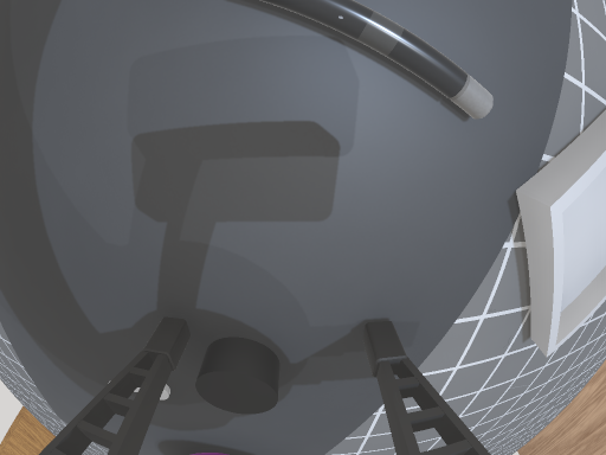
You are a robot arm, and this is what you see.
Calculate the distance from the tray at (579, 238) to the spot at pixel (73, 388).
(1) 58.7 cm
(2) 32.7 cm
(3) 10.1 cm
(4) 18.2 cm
(2)
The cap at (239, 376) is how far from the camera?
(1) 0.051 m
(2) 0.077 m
(2)
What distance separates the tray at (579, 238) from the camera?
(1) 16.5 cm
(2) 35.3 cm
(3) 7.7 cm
(3)
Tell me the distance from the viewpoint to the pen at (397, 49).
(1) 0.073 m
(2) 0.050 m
(2)
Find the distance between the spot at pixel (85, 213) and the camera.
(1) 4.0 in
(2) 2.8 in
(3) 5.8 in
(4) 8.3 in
(2)
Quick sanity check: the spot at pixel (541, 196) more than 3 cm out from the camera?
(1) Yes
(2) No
(1)
